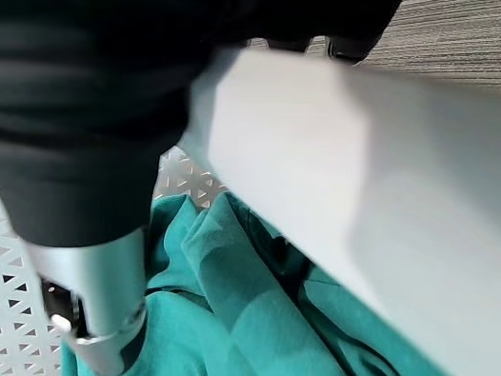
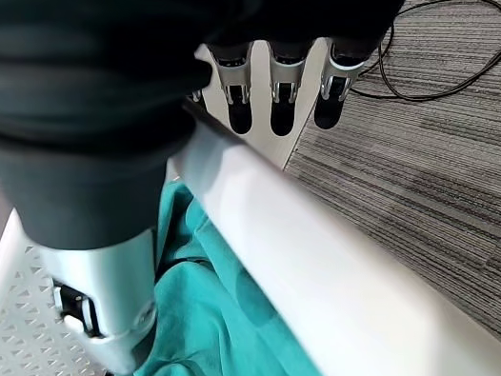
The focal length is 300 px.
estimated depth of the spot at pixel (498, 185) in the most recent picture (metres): 0.486
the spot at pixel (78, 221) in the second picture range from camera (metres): 0.063
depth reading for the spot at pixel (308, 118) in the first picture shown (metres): 0.055
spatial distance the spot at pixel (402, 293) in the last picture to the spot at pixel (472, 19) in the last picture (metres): 0.740
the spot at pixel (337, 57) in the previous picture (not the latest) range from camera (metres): 0.111
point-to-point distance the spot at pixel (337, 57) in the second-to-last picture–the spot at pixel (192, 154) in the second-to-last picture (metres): 0.069
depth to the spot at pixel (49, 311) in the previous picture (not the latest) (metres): 0.079
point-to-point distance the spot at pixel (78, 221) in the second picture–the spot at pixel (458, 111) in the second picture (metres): 0.662
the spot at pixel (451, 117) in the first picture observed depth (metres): 0.044
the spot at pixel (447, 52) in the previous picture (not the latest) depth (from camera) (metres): 0.623
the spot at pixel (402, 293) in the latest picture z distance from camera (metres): 0.053
